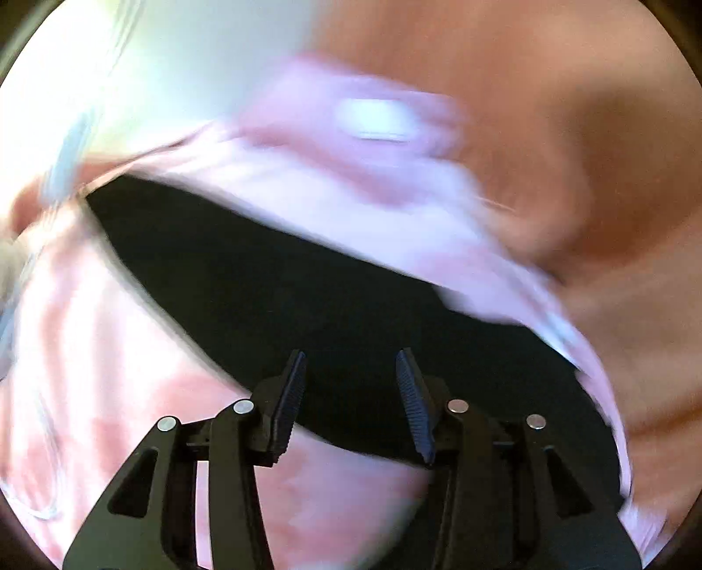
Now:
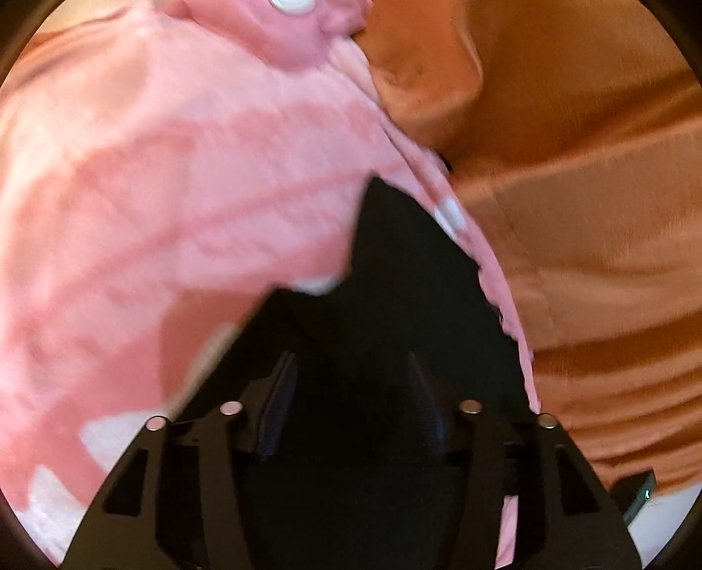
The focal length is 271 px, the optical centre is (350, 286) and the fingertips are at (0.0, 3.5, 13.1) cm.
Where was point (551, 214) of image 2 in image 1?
[646, 313]
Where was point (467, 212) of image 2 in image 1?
[577, 330]
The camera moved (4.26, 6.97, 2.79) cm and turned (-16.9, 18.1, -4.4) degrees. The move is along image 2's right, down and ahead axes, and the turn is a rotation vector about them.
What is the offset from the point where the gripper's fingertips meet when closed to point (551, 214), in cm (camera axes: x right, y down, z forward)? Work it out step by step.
Match in image 1: (646, 313)
Lens distortion: too large to triangulate
Depth ≈ 22.3 cm
Right of the camera ≈ 21.5 cm
Down from the camera ≈ -7.7 cm
Offset = (right, down, depth) − fingertips = (21.5, -7.7, 22.3) − (0.0, 3.5, 13.1) = (21.5, -11.2, 9.2) cm
Between the fingers? no
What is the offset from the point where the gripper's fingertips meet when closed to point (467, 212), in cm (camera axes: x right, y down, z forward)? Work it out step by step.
Match in image 1: (577, 330)
Lens distortion: too large to triangulate
Depth ≈ 29.8 cm
Right of the camera ≈ 14.2 cm
Down from the camera ≈ -9.0 cm
Offset = (right, down, depth) − fingertips = (14.2, -9.0, 29.8) − (0.0, 3.5, 13.1) = (14.2, -12.5, 16.7) cm
Between the fingers? no
